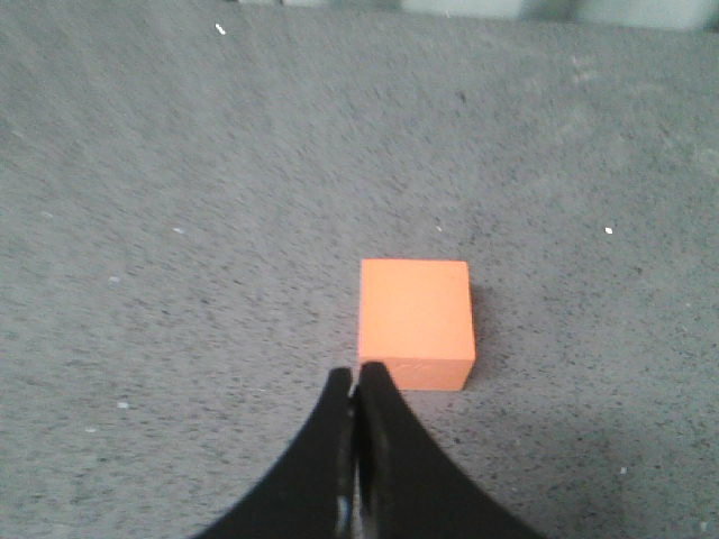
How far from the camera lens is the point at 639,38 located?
20.12 inches

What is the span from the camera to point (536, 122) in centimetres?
45.8

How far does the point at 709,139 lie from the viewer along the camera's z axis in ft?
1.46

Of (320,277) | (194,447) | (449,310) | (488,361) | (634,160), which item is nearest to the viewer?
(449,310)

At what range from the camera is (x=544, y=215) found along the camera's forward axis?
0.41 meters

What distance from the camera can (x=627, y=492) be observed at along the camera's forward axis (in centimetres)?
31.3

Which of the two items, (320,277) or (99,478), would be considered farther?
(320,277)

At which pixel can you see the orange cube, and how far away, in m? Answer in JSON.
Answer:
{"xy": [415, 323], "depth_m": 0.301}

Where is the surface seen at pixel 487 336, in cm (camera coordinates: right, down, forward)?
(8.6, 5.2, 36.2)

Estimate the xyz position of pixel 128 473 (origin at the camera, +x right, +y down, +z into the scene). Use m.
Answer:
(-0.131, 0.125, 0.321)

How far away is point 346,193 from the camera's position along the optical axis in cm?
42.3

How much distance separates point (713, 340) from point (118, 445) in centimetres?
37.5

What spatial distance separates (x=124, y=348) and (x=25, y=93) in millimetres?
272

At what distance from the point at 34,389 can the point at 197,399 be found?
102mm

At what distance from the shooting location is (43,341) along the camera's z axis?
36.2cm

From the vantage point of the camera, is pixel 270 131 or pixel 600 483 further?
pixel 270 131

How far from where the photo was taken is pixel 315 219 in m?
0.41

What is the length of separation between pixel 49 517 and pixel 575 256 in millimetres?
365
